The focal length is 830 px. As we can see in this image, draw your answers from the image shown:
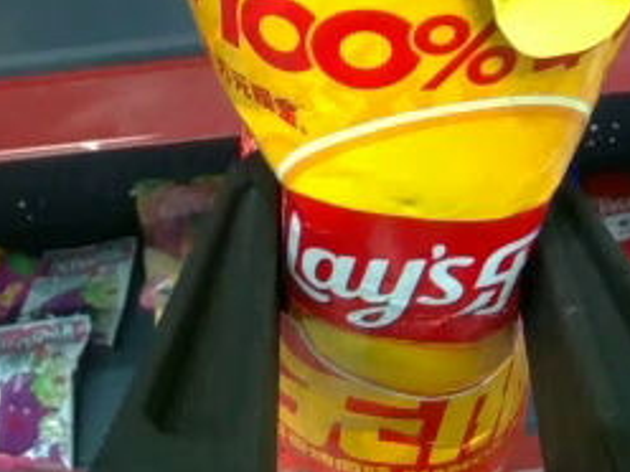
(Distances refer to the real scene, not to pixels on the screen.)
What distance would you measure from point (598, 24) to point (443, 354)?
51 mm

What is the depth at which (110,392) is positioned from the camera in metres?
0.76

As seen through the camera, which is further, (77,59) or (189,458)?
(77,59)

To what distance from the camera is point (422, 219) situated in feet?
0.30

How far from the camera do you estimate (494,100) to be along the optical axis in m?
0.08

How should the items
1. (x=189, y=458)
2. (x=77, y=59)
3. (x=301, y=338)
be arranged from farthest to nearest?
(x=77, y=59), (x=301, y=338), (x=189, y=458)

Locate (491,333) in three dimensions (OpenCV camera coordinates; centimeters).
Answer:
(2.4, 1.3, 11.0)

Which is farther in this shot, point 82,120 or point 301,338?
point 82,120

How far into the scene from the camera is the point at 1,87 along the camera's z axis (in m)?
0.40

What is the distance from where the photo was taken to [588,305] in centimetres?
9.3

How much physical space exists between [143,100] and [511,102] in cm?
33.6

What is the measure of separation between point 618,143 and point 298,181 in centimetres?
82.9

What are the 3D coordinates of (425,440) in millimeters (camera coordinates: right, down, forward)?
(17, 30, 121)

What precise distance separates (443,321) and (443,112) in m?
0.03

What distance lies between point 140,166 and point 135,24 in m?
0.45

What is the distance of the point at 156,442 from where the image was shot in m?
0.08

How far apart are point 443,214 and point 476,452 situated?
0.173 ft

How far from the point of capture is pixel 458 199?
8.9 cm

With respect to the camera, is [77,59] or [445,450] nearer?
[445,450]

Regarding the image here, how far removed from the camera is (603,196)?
820 millimetres

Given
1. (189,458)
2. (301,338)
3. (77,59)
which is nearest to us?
(189,458)

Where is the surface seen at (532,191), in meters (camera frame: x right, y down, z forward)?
(0.025, -0.005, 0.093)

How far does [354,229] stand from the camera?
0.09m
